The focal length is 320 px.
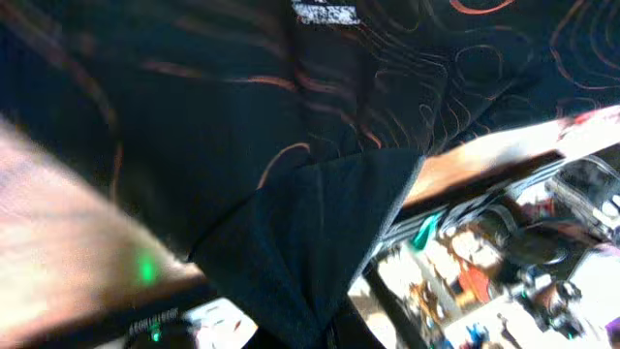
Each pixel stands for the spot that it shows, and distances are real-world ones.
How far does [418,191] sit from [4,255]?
0.413 m

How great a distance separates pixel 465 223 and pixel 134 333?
49.3 cm

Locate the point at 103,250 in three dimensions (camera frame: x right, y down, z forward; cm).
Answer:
(-16.6, 6.0, 24.7)

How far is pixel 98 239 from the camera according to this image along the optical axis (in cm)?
23.8

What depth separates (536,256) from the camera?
436 millimetres

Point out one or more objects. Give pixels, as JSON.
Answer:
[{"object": "jersey", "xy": [194, 115]}]

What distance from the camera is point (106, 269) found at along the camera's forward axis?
0.263 metres

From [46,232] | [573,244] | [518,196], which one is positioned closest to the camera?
[46,232]

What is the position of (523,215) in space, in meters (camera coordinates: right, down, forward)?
(0.313, 0.060, 0.462)

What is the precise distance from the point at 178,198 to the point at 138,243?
0.112 meters

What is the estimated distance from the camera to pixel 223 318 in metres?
0.330

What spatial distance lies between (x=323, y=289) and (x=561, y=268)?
18.68 inches

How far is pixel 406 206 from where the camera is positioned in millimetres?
442

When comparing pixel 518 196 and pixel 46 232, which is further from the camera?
pixel 518 196

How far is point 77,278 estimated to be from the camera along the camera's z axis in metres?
0.255

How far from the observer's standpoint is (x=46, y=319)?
0.271m

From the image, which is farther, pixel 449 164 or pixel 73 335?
pixel 449 164

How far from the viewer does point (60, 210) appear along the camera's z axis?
0.208m
